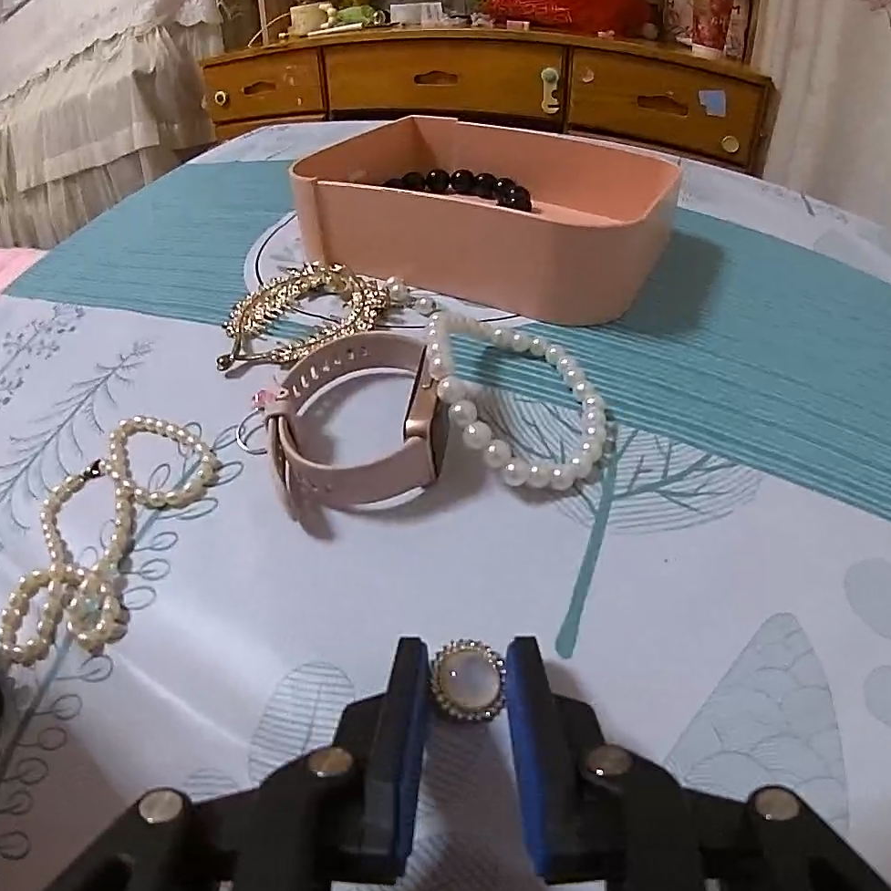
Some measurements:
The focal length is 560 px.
To fit around the pink watch, the fingers should spread 0.051 m.
The z-distance from the camera to the pink box is 0.191 m.
Of the wooden dresser and the pink watch, the more remote from the camera is the wooden dresser.
